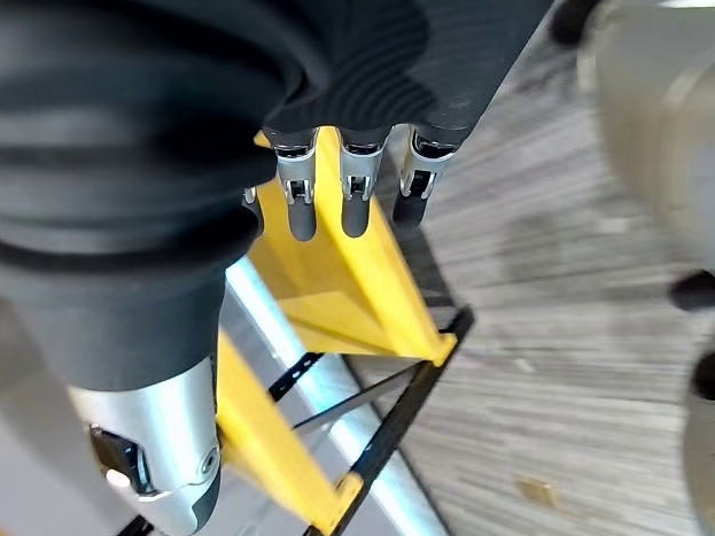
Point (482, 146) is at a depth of 62.6 centimeters.
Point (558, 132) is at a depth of 55.8 centimeters.
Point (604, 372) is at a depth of 71.3 centimeters.
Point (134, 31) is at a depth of 3.9 centimeters.
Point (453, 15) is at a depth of 6.5 centimeters.
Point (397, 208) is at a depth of 17.0 centimeters.
